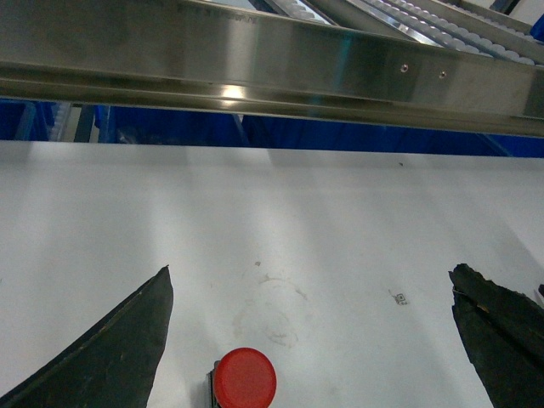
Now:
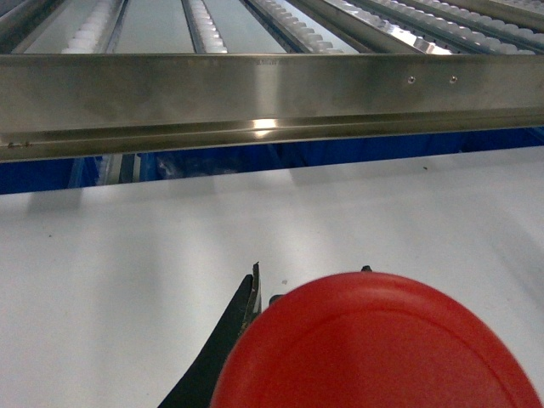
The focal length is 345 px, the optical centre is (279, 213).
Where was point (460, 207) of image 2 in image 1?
[432, 205]
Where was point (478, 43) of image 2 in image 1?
[458, 50]
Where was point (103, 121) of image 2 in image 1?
[68, 60]
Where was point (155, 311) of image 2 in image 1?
[110, 284]
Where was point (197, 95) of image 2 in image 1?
[182, 47]
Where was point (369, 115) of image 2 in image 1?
[357, 99]
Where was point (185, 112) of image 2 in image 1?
[166, 65]
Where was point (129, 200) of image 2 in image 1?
[88, 161]
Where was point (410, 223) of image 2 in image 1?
[385, 216]
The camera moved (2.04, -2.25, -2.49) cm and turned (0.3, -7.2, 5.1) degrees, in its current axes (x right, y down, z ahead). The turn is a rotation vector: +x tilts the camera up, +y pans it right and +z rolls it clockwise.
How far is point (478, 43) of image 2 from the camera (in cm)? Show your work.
In image 1: (458, 50)
Lens distortion: small
Without the rotation = (458, 50) rotated by (-0.3, 7.2, -5.1) degrees = (500, 22)
Parallax in x = 500 - 478 = 22 px
Pixels from centre = 500 - 279 = 221 px
Depth = (focal length × move right - pixels from centre × move ahead) / parallax = (345 × 2.04 - 221 × (-2.49)) / 22 = (703.8 - (-550.29)) / 22 = 1254.09 / 22 = 57.0 cm
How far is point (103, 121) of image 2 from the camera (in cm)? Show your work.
In image 1: (68, 60)
Lens distortion: small
Without the rotation = (68, 60) rotated by (-0.3, 7.2, -5.1) degrees = (112, 88)
Parallax in y = 88 - 121 = -33 px
Pixels from centre = 88 - 213 = -125 px
Depth = (focal length × move down - pixels from centre × move ahead) / parallax = (345 × (-2.25) - (-125) × (-2.49)) / (-33) = (-776.25 - 311.25) / (-33) = -1087.5 / (-33) = 33.0 cm
